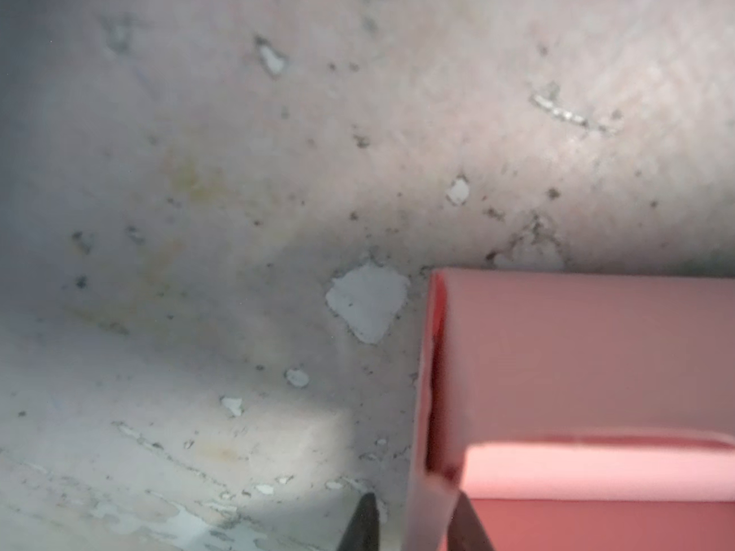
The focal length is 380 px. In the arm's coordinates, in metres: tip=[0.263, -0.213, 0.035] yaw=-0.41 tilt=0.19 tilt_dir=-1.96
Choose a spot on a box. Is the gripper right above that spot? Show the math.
Box: at (668, 497)
Spot straight below the gripper: (407, 420)
Gap right in the picture ≈ 0.096 m
Gap up in the picture ≈ -0.043 m
Picture right, in the arm's axes = (cos(yaw), sin(yaw)) = (cos(-0.41), sin(-0.41)) = (0.917, -0.399)
Picture up, in the arm's axes = (-sin(yaw), cos(yaw)) = (0.399, 0.917)
Move = gap right × picture right + gap up × picture up = 0.096 × (0.917, -0.399) + (-0.043) × (0.399, 0.917) = (0.071, -0.078) m
Goal = tip + move = (0.263, -0.213) + (0.071, -0.078) = (0.334, -0.291) m
Distance to move = √(0.071² + (-0.078)²) = 0.105 m
Lined up (within 0.02 m)? 0.105 ≥ 0.02, so no
